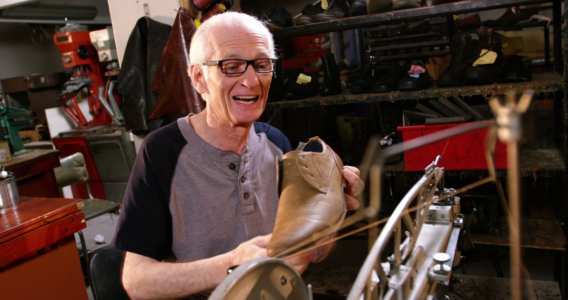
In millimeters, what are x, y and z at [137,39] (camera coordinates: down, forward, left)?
(-653, 2682, 871)

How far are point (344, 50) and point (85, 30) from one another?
2.57 m

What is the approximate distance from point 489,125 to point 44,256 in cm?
199

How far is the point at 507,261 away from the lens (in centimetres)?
265

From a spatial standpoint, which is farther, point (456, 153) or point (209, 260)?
point (456, 153)

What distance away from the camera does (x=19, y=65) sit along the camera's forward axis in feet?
19.3

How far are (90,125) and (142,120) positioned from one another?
6.43ft

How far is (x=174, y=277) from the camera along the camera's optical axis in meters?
1.07

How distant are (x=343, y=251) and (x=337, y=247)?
1.9 inches

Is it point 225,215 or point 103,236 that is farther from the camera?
point 103,236

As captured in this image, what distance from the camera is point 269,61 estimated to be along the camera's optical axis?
4.00 ft

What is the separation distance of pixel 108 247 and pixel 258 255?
0.70 m

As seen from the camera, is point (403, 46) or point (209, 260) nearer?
point (209, 260)

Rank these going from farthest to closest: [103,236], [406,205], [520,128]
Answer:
[103,236]
[406,205]
[520,128]

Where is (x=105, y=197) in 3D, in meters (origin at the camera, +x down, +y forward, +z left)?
(0.44, 4.24, 1.67)

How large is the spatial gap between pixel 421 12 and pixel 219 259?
1.63 m

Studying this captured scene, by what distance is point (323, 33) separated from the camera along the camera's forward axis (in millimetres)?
3773

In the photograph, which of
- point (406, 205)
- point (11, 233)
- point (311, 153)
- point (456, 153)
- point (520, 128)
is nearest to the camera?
point (520, 128)

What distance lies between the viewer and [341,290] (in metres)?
2.38

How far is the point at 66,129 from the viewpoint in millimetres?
4566

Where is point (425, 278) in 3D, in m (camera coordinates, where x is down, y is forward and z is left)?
(0.21, 0.75, -0.23)

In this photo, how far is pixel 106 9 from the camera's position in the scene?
547cm

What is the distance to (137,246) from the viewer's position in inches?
45.0
